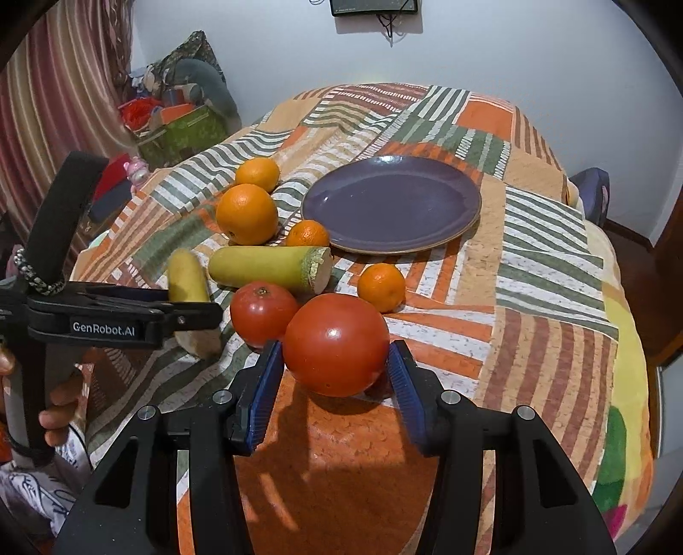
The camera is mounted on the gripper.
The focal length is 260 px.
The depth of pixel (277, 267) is 180 mm.
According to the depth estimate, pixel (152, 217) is 342 mm from the camera.
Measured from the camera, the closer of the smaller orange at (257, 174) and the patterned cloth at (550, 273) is the patterned cloth.
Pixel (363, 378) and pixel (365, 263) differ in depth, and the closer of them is pixel (363, 378).
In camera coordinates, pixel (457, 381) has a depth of 142 mm.
